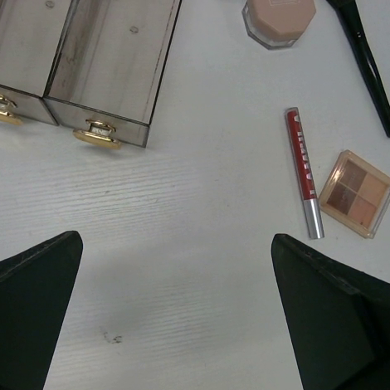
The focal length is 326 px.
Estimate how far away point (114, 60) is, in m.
0.304
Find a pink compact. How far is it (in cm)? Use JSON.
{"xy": [279, 19], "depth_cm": 30.7}
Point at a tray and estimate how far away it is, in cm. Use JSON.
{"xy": [104, 122], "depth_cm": 25.2}
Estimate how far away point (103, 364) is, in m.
0.277
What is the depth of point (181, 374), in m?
0.287
